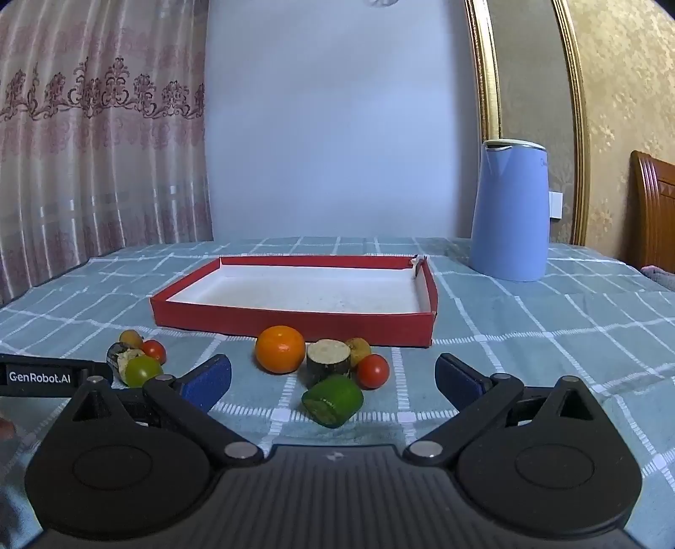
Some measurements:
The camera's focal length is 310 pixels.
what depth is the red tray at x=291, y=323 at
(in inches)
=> 11.5 inches
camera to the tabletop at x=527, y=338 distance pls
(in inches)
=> 11.3 inches
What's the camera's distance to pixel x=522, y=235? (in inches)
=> 17.2 inches
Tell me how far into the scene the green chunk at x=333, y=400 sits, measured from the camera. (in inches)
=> 7.5 inches
